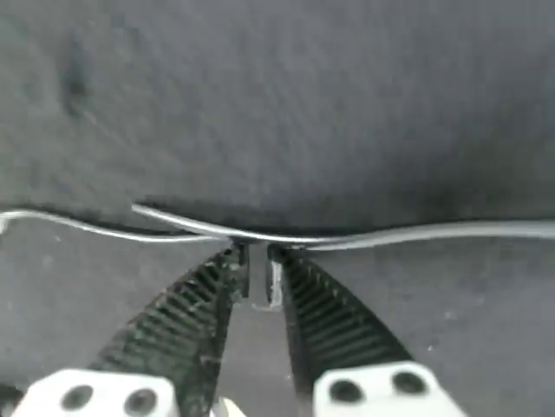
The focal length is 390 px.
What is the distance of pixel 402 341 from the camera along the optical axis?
0.15 m

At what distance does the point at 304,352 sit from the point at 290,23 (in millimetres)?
72

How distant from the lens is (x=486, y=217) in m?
0.10

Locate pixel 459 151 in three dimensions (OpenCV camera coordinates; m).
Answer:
(0.042, -0.014, 0.094)

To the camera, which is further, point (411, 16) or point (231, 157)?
point (231, 157)

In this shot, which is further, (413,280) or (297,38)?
(413,280)

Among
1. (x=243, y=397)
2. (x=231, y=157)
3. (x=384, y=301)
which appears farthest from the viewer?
(x=243, y=397)

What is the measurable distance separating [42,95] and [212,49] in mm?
53

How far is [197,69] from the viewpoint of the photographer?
0.09 m

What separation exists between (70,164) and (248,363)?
0.396 ft

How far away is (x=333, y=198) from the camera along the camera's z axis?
11.0 cm

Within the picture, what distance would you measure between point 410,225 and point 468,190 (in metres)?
0.02

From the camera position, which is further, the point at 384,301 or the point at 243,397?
the point at 243,397

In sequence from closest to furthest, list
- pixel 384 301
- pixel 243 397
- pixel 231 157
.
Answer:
pixel 231 157, pixel 384 301, pixel 243 397

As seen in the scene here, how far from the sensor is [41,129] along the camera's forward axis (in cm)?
11.6

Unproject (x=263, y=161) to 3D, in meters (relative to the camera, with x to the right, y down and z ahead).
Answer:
(-0.006, -0.013, 0.107)

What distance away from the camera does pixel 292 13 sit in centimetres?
8.2

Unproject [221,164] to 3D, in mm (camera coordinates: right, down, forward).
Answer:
(-18, -12, 110)

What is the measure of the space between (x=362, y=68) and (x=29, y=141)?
0.10 metres

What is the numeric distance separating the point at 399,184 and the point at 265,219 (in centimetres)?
4.1

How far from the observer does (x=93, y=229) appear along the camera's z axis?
13.8 centimetres

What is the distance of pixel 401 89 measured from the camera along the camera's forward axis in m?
0.09

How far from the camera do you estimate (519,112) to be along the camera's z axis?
0.09 m
